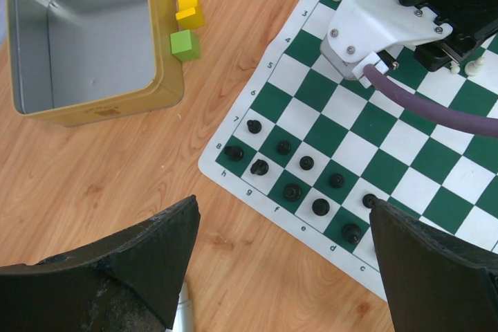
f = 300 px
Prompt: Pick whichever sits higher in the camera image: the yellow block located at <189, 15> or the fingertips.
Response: the yellow block located at <189, 15>

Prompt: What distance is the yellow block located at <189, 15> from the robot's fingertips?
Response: roughly 29.9 centimetres

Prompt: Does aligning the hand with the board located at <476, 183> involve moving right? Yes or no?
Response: yes

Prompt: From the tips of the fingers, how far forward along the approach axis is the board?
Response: roughly 9.9 centimetres

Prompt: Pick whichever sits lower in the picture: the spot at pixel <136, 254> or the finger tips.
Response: the spot at pixel <136, 254>

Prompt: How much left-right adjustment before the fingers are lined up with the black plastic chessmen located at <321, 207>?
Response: 3.8 centimetres right

